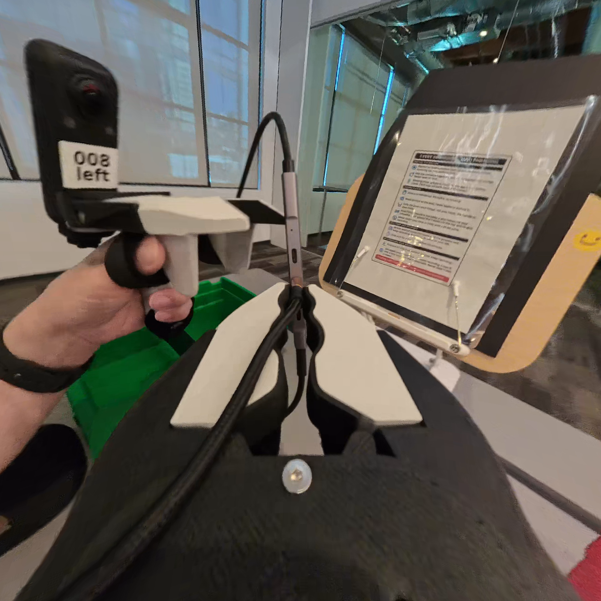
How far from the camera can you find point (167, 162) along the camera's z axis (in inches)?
99.72

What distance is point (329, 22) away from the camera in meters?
2.552

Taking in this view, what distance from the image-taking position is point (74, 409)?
250 mm

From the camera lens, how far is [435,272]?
0.371 metres

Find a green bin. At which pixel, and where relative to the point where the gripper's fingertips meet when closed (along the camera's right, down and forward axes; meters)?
[136,357], offset (-0.288, 0.108, 0.300)

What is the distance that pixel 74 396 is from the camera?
0.262 metres

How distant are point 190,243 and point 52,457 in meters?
0.328

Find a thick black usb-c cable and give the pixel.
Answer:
[247, 383]

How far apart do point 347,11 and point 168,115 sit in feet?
6.463

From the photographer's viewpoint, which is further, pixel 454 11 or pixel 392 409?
pixel 454 11

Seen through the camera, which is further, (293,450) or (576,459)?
(576,459)

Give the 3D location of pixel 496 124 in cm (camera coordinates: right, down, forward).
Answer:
(25.6, -23.0, 32.9)

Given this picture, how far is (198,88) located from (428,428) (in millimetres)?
3398

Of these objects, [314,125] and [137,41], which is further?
[314,125]

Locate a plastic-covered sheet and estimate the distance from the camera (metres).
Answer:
[439, 227], 0.370 metres

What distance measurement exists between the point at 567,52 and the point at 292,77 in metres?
3.982

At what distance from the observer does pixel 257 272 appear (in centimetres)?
85.4

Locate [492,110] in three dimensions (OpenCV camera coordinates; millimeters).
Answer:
(253, -250, 332)

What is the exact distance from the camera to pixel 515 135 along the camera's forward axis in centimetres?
31.6

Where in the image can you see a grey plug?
[300,328]

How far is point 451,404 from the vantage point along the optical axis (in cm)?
6.8
